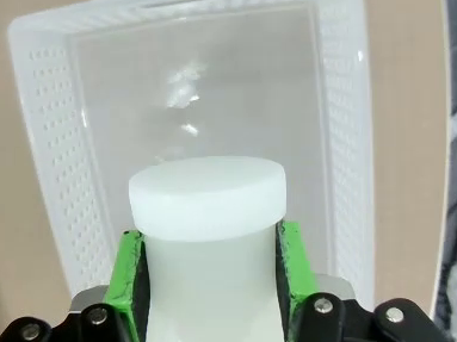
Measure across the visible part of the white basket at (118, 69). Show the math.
Physical size ≈ 21.2 cm
Edge pixels: (31, 144), (371, 134)
Size in pixels = sqrt((371 - 31)^2 + (144 - 134)^2) = 340 px
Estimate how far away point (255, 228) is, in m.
0.129
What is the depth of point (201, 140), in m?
0.330
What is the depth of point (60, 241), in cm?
27.7
